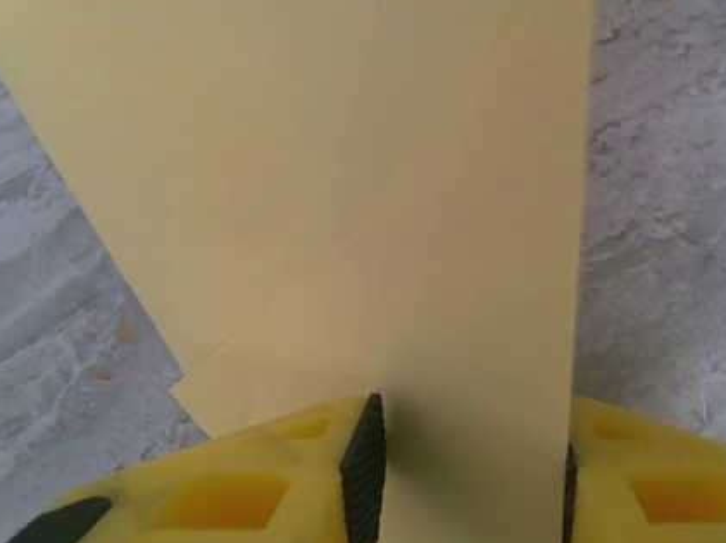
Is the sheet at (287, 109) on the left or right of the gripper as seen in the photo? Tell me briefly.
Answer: left
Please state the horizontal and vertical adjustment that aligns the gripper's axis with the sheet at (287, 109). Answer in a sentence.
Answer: The gripper should go 2.8 cm left and 3.5 cm up.
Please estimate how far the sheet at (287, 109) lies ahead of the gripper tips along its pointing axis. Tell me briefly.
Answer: 3.3 cm from the fingertips.
